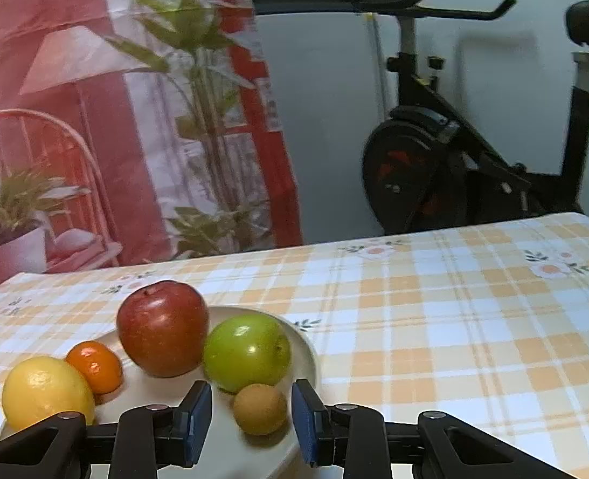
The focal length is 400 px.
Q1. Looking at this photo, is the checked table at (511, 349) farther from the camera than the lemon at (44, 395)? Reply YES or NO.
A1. YES

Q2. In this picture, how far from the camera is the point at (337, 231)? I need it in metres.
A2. 1.629 metres

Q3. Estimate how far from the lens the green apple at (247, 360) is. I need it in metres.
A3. 0.197 metres

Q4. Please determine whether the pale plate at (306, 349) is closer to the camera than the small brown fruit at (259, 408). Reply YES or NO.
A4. NO

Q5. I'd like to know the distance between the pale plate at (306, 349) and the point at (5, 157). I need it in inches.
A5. 27.3 inches

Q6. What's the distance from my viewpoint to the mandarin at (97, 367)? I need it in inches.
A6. 8.9 inches

